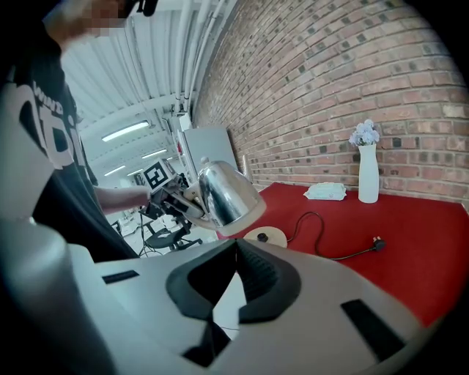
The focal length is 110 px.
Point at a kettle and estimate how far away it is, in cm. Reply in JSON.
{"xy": [231, 205], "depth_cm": 24.5}
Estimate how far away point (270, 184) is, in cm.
104.7
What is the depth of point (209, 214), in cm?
27.4
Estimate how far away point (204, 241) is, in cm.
164.8
